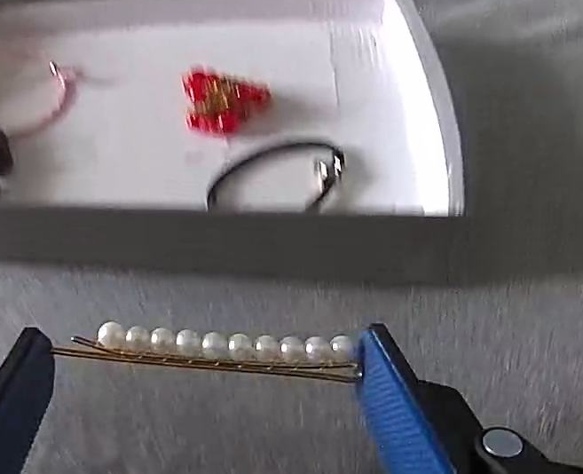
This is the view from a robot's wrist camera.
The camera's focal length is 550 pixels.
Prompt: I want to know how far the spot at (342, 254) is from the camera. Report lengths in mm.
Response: 177 millimetres

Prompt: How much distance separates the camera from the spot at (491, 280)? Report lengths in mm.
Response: 193 millimetres

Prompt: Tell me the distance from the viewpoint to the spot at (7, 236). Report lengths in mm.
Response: 178 millimetres

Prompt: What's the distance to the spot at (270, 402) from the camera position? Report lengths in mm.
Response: 163 millimetres

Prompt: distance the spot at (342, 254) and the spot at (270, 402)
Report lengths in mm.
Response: 52 millimetres

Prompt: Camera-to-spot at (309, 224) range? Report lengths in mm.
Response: 166 millimetres

